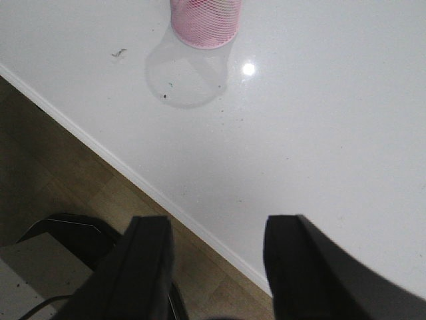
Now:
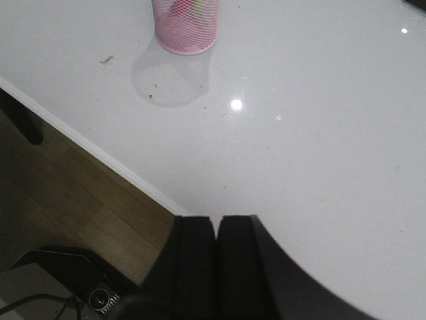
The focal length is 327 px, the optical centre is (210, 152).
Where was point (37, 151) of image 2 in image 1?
[47, 118]
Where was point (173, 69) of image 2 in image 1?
[189, 65]
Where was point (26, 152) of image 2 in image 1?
[36, 118]
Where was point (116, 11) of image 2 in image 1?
out of view
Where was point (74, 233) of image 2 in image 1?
[85, 201]
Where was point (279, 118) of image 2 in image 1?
[300, 125]
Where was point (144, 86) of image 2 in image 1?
[158, 84]
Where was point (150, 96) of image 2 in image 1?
[164, 96]
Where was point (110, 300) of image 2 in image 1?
hidden
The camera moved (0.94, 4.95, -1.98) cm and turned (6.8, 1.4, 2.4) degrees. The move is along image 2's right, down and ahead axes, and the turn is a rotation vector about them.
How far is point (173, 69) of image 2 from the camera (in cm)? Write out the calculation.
Match in image 1: (189, 65)
Lens distortion: small
Corrected for the turn = (189, 65) rotated by (-6.8, -1.4, -2.4) degrees = (179, 106)
Disparity in y = 106 - 69 = 37 px
Pixels from centre = 106 - 152 = -46 px
Depth = (focal length * move down - pixels from centre * move ahead) / disparity = (327 * 4.95 - (-46) * (-1.98)) / 37 = (1618.65 - 91.08) / 37 = 1527.57 / 37 = 41.3 cm
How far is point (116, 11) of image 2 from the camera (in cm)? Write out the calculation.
Match in image 1: out of view, so can't triangulate
Estimated depth ~ 44.0 cm
